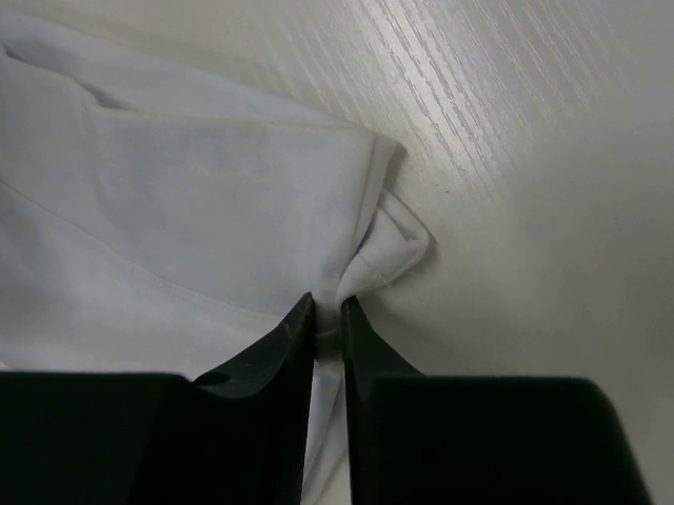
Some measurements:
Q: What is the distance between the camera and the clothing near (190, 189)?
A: approx. 0.164 m
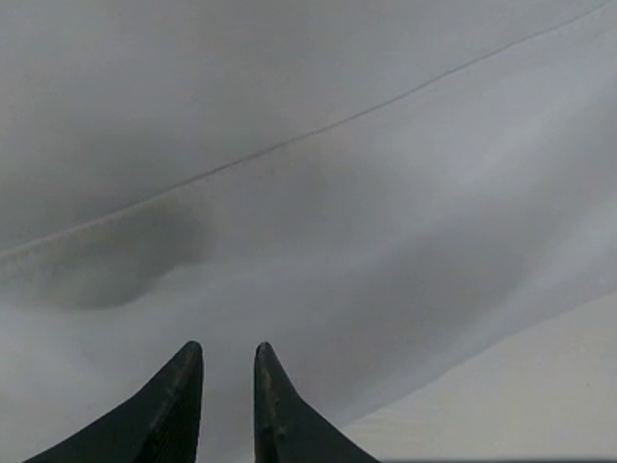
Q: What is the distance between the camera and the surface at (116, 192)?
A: approx. 0.157 m
